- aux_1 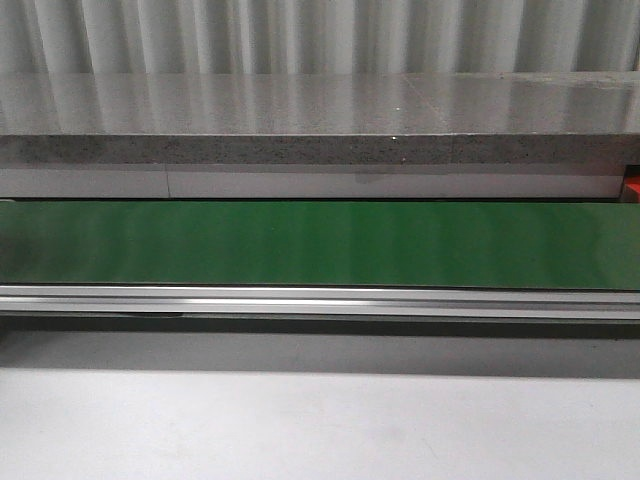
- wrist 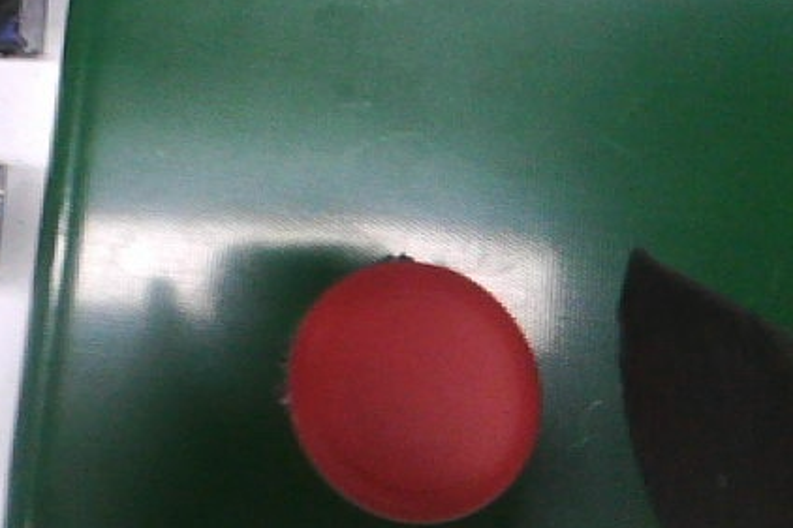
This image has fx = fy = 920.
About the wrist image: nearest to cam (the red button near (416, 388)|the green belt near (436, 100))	the red button
